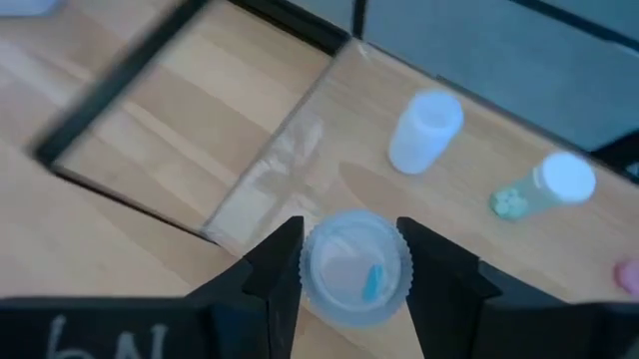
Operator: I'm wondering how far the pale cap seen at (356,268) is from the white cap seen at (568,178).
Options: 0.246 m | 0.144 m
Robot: 0.144 m
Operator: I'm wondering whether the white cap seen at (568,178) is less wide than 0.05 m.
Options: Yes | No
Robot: Yes
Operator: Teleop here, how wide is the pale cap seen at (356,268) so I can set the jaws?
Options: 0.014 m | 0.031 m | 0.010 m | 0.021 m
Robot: 0.031 m
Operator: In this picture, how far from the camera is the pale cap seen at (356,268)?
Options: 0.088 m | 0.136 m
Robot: 0.088 m
